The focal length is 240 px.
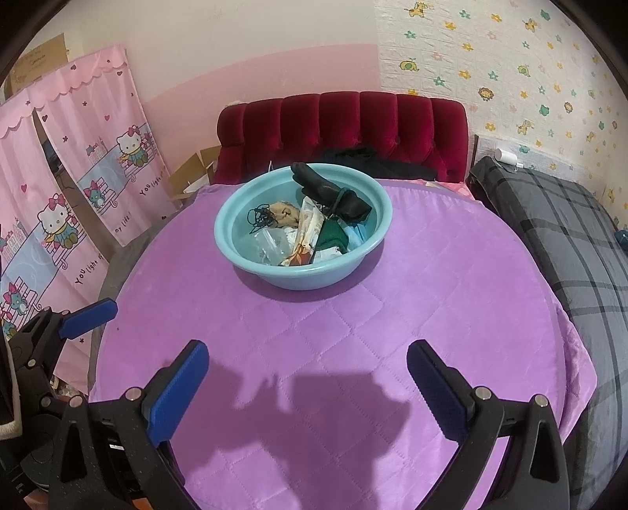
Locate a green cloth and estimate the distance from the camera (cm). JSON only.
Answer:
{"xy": [332, 237], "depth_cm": 35.7}

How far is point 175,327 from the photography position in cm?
34.7

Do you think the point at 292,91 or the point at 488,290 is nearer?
the point at 488,290

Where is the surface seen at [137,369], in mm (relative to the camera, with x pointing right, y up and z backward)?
(-284, -161, -299)

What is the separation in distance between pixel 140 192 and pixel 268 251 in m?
1.335

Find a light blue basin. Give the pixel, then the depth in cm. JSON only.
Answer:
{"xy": [275, 275], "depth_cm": 27.3}

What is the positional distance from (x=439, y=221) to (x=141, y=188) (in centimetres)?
152.4

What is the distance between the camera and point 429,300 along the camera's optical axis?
0.319 m

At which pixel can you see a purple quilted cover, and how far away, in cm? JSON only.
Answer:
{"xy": [334, 334], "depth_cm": 31.4}

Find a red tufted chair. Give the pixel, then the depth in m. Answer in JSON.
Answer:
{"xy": [345, 126], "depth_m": 0.934}

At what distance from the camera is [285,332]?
326 millimetres

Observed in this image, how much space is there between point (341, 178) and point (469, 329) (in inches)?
13.11

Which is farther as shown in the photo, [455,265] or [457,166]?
[457,166]

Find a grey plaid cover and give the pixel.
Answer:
(569, 235)

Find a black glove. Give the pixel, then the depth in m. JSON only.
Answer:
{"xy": [334, 192], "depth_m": 0.367}

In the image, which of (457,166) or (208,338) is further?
(457,166)

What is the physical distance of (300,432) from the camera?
0.780 feet

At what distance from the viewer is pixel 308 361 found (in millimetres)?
295

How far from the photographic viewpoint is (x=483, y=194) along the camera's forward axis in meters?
0.987

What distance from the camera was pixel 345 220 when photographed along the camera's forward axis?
1.230 feet

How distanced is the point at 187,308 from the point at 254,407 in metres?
0.203

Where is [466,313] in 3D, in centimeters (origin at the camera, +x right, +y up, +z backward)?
(22.7, -6.0, -29.3)

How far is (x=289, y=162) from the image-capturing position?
1068 millimetres
